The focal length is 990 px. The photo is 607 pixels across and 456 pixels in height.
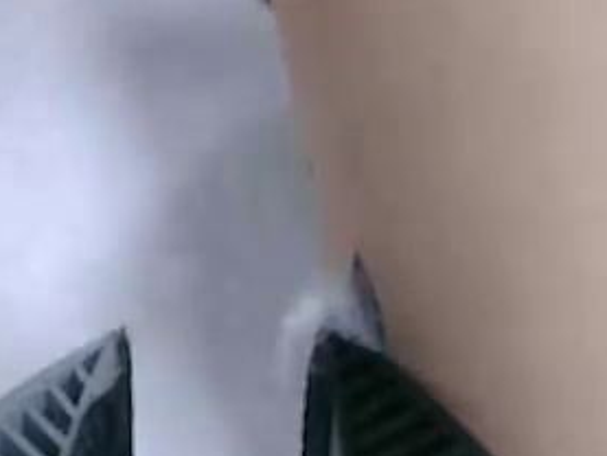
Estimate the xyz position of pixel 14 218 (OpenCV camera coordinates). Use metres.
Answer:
(-0.048, -0.001, 0.160)

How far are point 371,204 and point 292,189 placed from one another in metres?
0.04

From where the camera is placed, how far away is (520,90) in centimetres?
10.6

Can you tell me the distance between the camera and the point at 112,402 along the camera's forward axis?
0.406 ft

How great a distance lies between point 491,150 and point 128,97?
2.88 inches

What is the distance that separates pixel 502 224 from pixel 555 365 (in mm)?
16

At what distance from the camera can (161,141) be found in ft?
0.53

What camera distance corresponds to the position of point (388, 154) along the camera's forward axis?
115 mm

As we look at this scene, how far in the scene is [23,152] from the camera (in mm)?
161

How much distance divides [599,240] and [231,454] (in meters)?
0.07

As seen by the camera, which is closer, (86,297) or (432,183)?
(432,183)

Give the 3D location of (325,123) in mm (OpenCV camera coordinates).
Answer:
(3, -13, 123)

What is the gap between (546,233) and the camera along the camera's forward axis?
0.11m

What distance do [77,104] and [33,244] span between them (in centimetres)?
2.4

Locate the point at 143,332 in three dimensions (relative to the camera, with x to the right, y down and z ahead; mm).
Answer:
(-26, 17, 159)

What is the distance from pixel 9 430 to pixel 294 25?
59 millimetres

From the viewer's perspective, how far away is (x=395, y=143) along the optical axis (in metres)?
0.12

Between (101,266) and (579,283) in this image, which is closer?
(579,283)

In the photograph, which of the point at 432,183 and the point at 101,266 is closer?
the point at 432,183

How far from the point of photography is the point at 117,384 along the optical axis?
0.410 feet

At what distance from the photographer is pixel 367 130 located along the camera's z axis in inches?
4.61
